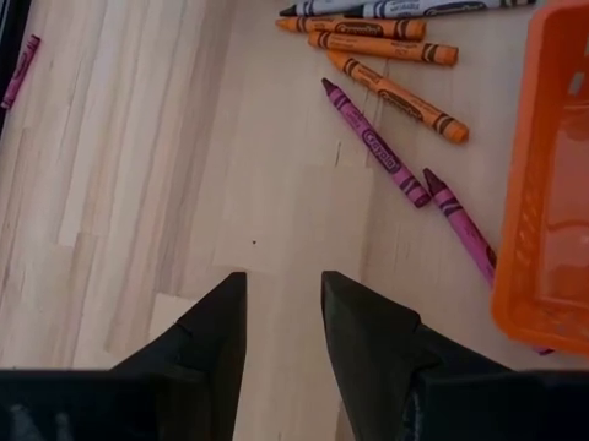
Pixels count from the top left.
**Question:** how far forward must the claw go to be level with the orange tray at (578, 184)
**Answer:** Looking down the gripper's axis, the fingertips are behind the orange tray at (578, 184) by 2.5 inches.

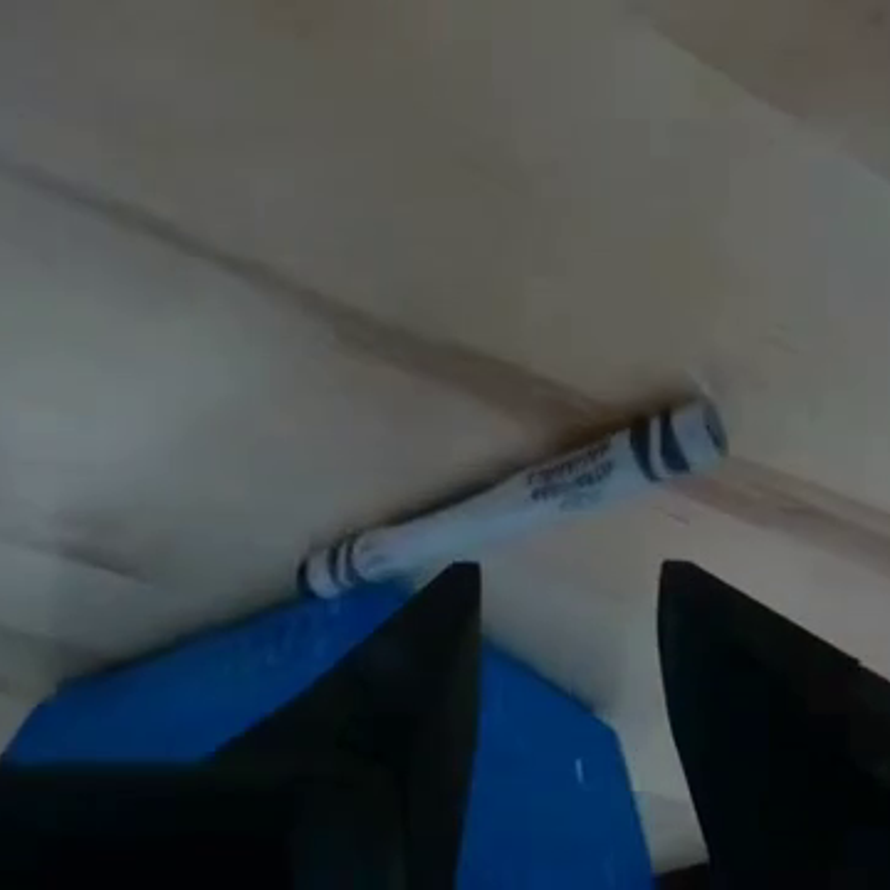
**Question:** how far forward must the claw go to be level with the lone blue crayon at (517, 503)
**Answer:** Looking down the gripper's axis, the fingertips are behind the lone blue crayon at (517, 503) by 0.6 inches.

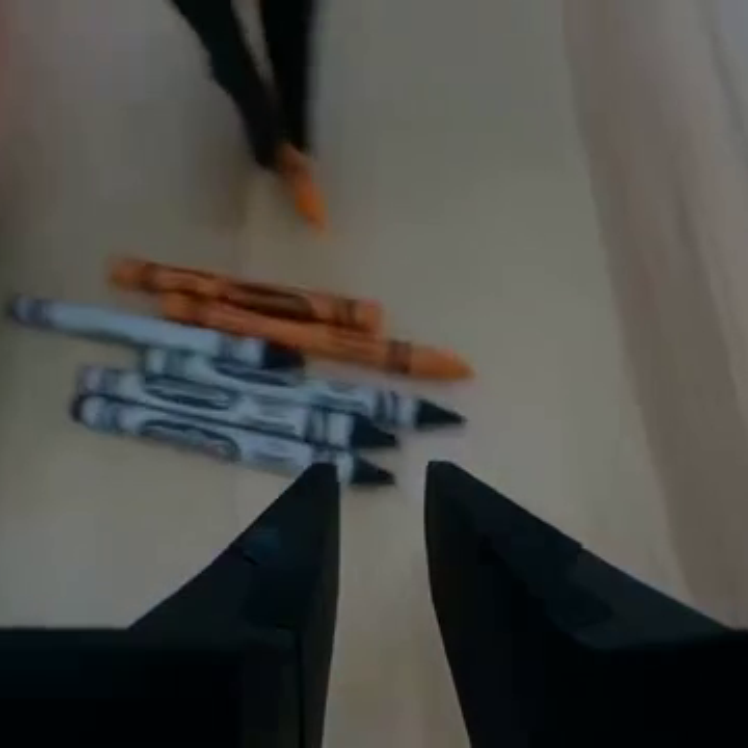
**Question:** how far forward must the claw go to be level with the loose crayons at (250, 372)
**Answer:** Looking down the gripper's axis, the fingertips are behind the loose crayons at (250, 372) by 3.2 inches.

